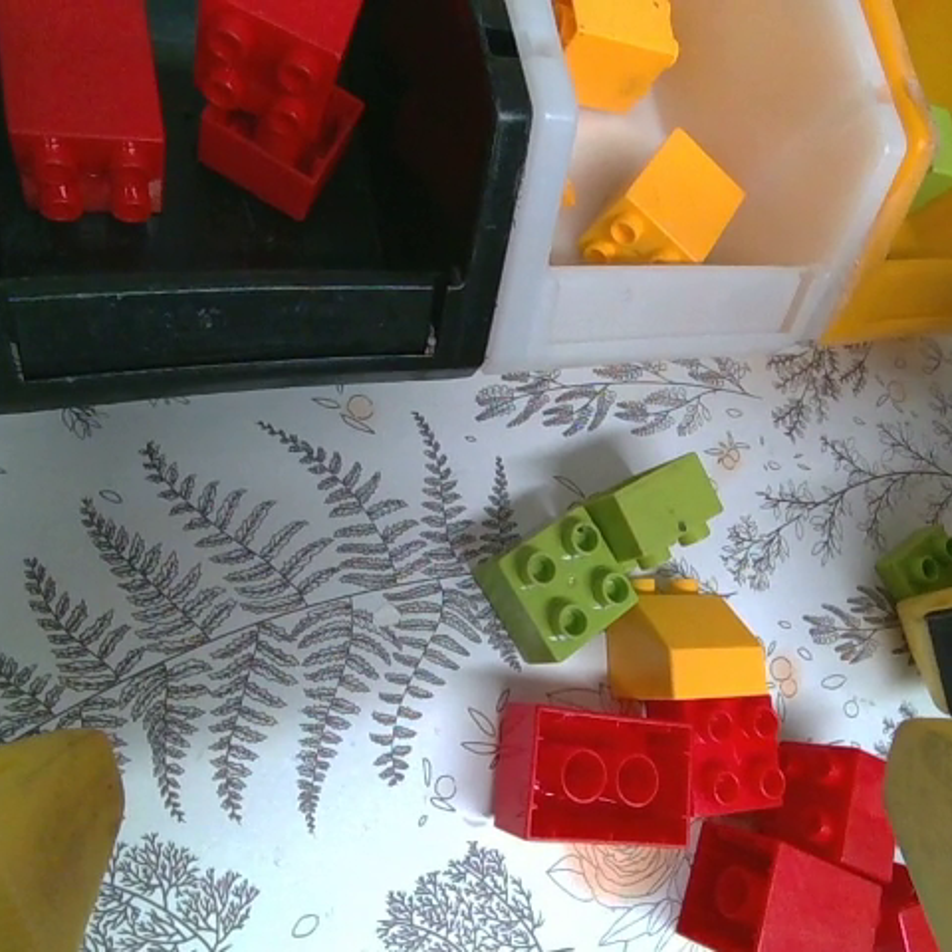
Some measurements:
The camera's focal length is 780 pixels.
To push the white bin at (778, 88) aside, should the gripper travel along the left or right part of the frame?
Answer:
Right.
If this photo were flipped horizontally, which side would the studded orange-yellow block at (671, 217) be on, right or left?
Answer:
Left.
